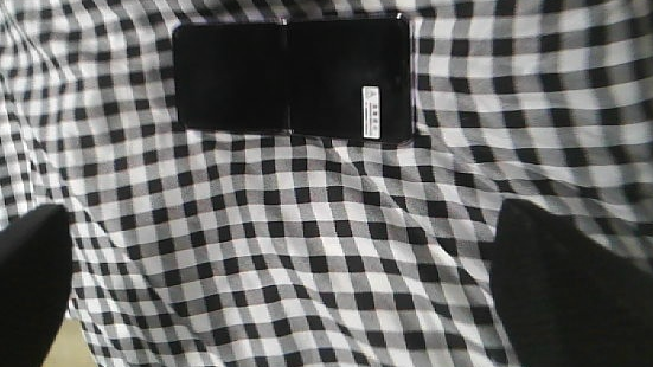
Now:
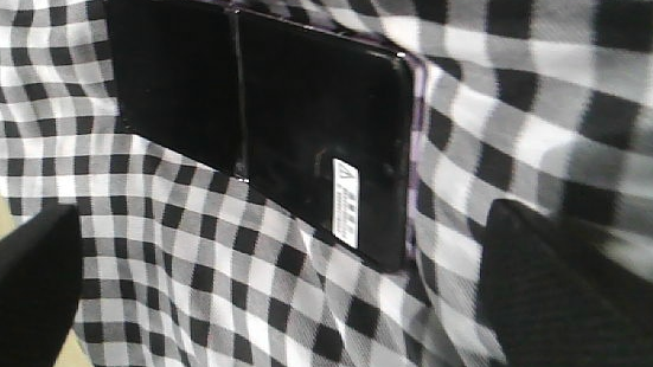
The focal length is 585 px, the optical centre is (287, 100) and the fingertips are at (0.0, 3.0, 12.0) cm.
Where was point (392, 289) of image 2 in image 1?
[405, 151]
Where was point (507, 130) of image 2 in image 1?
[463, 30]
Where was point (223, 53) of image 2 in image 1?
[273, 52]
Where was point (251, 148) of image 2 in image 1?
[297, 106]
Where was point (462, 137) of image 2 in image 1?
[441, 43]
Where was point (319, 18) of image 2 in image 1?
[345, 12]
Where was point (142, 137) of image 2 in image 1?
[199, 131]
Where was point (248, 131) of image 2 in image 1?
[292, 97]
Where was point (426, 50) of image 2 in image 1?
[418, 6]
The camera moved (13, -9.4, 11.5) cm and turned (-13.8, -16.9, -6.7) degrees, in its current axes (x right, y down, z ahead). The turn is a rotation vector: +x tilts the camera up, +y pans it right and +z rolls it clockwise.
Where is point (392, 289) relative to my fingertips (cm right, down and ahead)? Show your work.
In image 1: (405, 151)
Lens distortion: small
Corrected for the turn = (405, 151) rotated by (13.8, 16.9, 6.7) degrees = (605, 32)
Shift in y = 32 − 289 = -257 px
Pixels from centre = 32 − 100 = -68 px
Depth = (focal length × move down − pixels from centre × move ahead) / shift = (585 × (-9.4) − (-68) × 11.5) / (-257) = (-5499 − (-782)) / (-257) = -4717 / (-257) = 18.4 cm
Right of the camera = (x − centre x) × depth / focal length = (392 − 287) × 18.4 / 585 = 3.3 cm
Down from the camera = (y − centre y) × depth / focal length = (289 − 100) × 18.4 / 585 = 5.9 cm
Offset = (right, down, depth) − fingertips = (3.3, 5.9, 18.4) − (0.0, 3.0, 12.0) = (3.3, 2.9, 6.4) cm
Would closing now pinch that exact spot? no
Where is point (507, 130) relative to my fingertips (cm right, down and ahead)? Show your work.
In image 1: (463, 30)
Lens distortion: small
Corrected for the turn = (463, 30) rotated by (13.8, 16.9, 6.7) degrees = (715, -107)
Shift in y = -107 − 130 = -237 px
Pixels from centre = -107 − 100 = -207 px
Depth = (focal length × move down − pixels from centre × move ahead) / shift = (585 × (-9.4) − (-207) × 11.5) / (-237) = (-5499 − (-2380.5)) / (-237) = -3118.5 / (-237) = 13.2 cm
Right of the camera = (x − centre x) × depth / focal length = (507 − 287) × 13.2 / 585 = 5.0 cm
Down from the camera = (y − centre y) × depth / focal length = (130 − 100) × 13.2 / 585 = 0.7 cm
Offset = (right, down, depth) − fingertips = (5.0, 0.7, 13.2) − (0.0, 3.0, 12.0) = (5.0, -2.3, 1.2) cm
Would closing now pinch that exact spot? no
